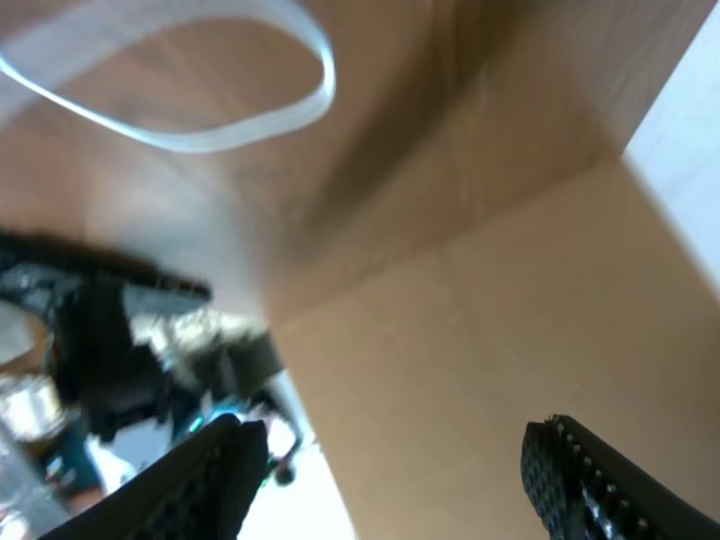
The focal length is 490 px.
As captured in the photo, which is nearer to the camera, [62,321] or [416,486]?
[62,321]

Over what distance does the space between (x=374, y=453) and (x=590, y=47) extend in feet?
2.56

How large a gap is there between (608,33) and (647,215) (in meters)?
0.52

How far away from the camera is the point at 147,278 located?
23.14 inches

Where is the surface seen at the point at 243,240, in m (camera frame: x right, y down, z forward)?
(-0.143, -0.036, 0.618)

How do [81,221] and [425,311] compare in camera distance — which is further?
[425,311]

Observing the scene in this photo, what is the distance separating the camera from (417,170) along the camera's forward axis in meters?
0.63

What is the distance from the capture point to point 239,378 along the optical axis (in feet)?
11.43

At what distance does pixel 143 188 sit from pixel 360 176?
243mm

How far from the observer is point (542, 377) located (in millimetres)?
896

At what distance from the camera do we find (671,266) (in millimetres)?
876

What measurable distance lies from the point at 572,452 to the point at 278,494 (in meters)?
3.21

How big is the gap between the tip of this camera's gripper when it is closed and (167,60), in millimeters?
313

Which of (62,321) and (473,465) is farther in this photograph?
(473,465)

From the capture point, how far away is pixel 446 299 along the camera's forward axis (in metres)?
0.97

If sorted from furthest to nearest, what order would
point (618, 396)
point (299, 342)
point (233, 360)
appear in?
point (233, 360), point (299, 342), point (618, 396)

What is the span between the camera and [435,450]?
0.92 metres

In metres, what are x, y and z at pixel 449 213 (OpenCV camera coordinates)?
(0.157, -0.098, 0.842)

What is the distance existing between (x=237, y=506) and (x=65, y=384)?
0.44 metres

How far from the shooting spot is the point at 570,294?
35.74 inches

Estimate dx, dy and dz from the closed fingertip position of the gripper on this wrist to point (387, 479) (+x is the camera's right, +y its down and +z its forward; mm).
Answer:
(49, 370, 841)

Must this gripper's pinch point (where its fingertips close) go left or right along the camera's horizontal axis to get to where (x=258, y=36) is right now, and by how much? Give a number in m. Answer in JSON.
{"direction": "left", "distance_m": 0.074}

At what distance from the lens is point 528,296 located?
0.93 metres

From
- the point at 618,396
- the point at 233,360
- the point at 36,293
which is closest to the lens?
the point at 36,293

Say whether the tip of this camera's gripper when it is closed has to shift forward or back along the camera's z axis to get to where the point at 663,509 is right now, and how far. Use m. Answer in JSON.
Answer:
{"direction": "back", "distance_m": 0.036}

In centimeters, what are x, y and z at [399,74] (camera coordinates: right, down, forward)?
(3.6, -17.4, 43.2)

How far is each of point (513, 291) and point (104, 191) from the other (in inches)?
28.96
